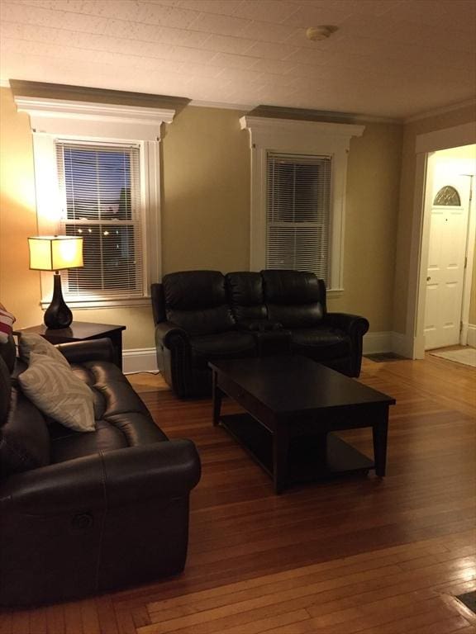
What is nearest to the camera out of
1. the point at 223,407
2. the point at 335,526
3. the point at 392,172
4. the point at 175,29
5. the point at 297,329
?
the point at 335,526

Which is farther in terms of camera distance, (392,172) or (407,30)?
(392,172)

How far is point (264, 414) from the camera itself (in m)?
2.78

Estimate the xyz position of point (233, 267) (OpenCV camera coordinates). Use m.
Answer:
(-0.05, -0.50, 5.25)

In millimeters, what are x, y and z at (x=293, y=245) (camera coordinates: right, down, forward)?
(596, -763, 5473)

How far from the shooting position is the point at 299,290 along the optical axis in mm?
5121

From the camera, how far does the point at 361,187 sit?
18.5 feet

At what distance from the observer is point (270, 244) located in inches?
211

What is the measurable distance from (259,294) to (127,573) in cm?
336

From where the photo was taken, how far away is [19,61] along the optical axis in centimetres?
371

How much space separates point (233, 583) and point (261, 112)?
4.36 meters

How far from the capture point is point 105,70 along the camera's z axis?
390cm

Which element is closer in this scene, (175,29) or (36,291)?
(175,29)

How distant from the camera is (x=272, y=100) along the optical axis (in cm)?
477

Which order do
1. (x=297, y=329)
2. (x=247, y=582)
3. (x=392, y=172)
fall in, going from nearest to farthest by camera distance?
(x=247, y=582) → (x=297, y=329) → (x=392, y=172)

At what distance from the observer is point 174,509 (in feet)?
6.44

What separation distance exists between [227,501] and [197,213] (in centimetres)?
309

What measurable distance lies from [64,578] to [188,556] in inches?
21.9

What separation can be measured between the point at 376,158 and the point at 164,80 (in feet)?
8.53

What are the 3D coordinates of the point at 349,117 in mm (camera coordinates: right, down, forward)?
(1184, -2110, 5418)

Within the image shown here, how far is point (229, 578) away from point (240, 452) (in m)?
1.18

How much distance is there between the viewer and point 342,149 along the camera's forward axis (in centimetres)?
541

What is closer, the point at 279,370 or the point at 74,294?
the point at 279,370
